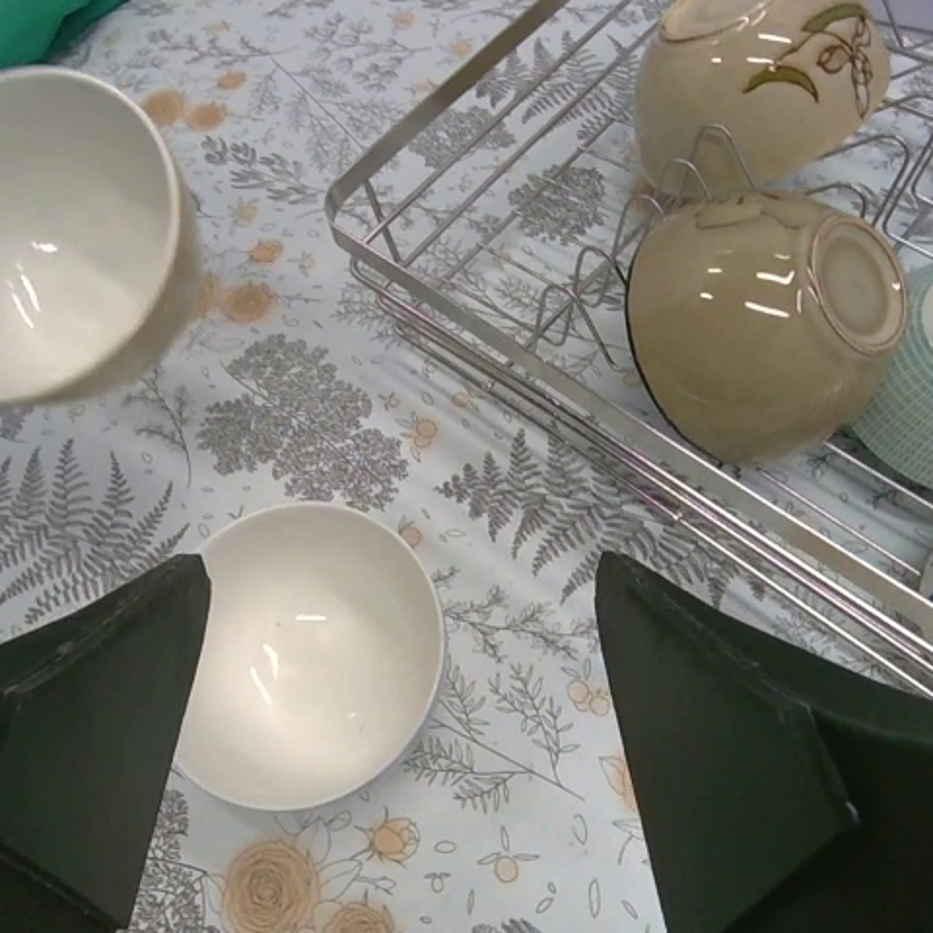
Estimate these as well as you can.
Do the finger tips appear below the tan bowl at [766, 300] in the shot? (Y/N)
Y

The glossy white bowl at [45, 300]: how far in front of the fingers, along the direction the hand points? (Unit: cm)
16.4 cm

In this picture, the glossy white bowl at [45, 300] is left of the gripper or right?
Left

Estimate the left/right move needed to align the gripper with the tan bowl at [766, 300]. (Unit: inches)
4.8 in right

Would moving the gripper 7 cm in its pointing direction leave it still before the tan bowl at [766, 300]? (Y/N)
Y

